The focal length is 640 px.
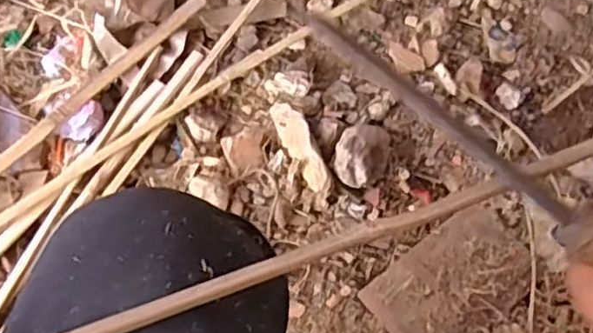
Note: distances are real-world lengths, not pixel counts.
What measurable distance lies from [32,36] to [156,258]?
0.673 meters

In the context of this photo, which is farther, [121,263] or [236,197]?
[236,197]

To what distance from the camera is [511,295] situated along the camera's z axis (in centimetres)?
75.1

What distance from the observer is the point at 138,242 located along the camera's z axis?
406 millimetres

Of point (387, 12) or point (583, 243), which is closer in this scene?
point (583, 243)

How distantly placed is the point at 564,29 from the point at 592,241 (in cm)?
68.2

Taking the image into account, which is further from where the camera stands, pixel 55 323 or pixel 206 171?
pixel 206 171

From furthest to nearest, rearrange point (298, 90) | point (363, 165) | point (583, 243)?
point (298, 90) > point (363, 165) > point (583, 243)

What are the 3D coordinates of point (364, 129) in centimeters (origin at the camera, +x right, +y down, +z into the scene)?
(8.9, -4.9, 82.9)

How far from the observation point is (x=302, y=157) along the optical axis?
82.5 cm

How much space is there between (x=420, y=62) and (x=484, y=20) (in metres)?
0.135

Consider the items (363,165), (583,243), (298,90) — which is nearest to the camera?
(583,243)

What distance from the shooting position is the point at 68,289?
39.7 cm

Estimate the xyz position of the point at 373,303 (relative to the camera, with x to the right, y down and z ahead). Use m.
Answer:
(0.091, 0.161, 0.759)

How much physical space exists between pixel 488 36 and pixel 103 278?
2.395ft

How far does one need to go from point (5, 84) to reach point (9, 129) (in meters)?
0.090

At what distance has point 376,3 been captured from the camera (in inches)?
37.60

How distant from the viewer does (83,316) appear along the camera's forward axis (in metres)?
0.388

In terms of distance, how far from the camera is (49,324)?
38.7 centimetres

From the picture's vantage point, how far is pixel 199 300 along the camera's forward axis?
381mm

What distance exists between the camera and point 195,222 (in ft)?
1.400

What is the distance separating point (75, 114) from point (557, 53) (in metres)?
0.688

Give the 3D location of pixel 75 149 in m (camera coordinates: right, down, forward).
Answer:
(-0.299, -0.023, 0.860)
